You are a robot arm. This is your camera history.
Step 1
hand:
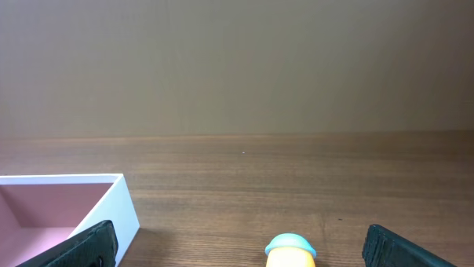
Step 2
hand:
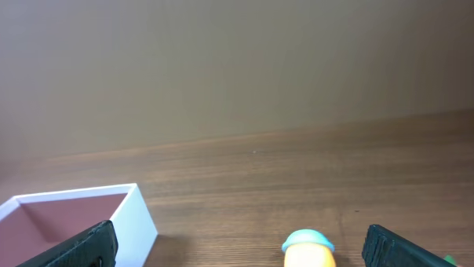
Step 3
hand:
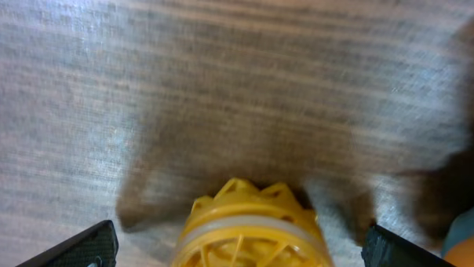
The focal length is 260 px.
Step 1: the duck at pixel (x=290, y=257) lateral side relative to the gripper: Right.
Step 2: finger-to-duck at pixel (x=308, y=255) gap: 19.0 cm.
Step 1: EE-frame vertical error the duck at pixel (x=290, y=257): 14.5 cm down.
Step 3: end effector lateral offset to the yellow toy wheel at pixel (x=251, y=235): 0.2 cm right.
